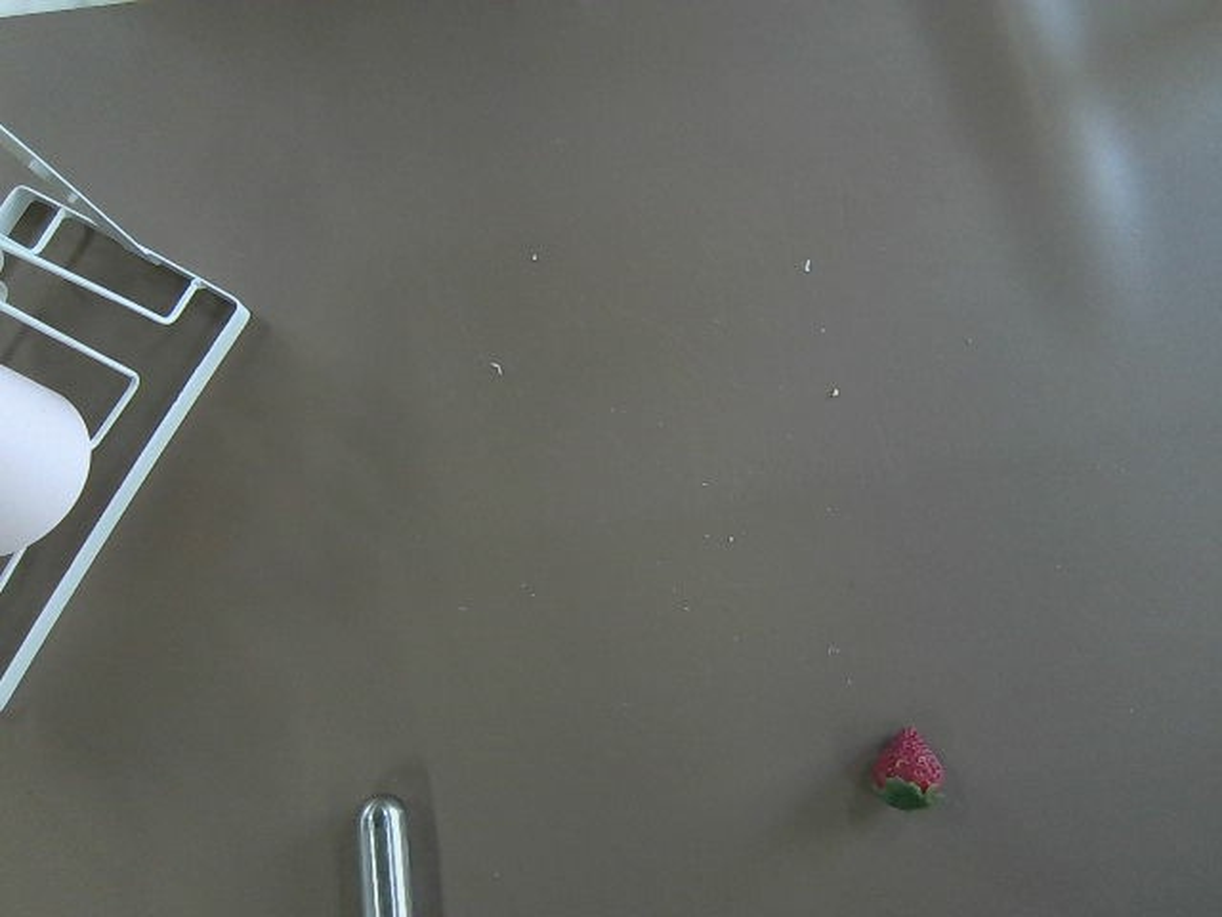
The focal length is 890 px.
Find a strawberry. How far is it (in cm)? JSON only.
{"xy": [905, 778], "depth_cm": 41.4}
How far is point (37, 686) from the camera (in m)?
0.42
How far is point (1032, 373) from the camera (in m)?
0.48
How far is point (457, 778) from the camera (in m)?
0.42
